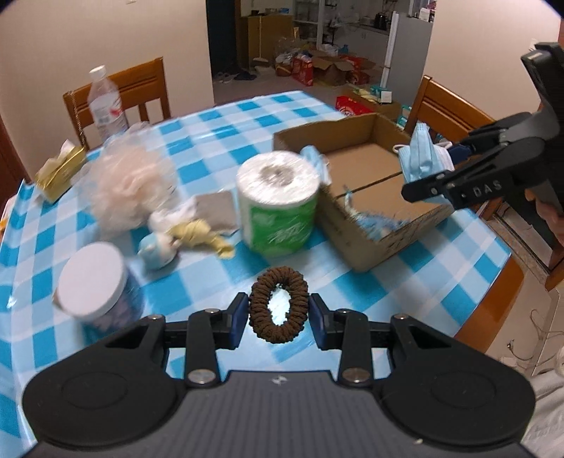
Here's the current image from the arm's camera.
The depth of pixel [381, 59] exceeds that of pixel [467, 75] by 221.0 centimeters.
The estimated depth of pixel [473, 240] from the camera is 37.5 centimeters.
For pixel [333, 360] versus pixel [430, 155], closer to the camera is pixel [430, 155].
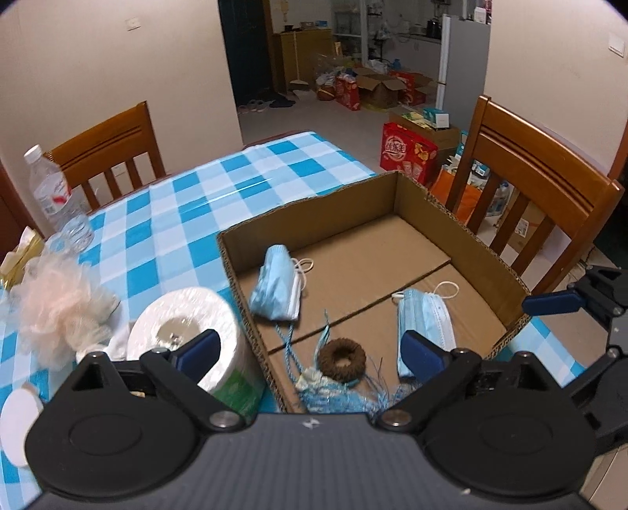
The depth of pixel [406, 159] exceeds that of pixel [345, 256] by 131.5 centimeters.
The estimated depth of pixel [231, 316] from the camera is 21.4 centimeters.
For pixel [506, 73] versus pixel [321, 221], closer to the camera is pixel [321, 221].
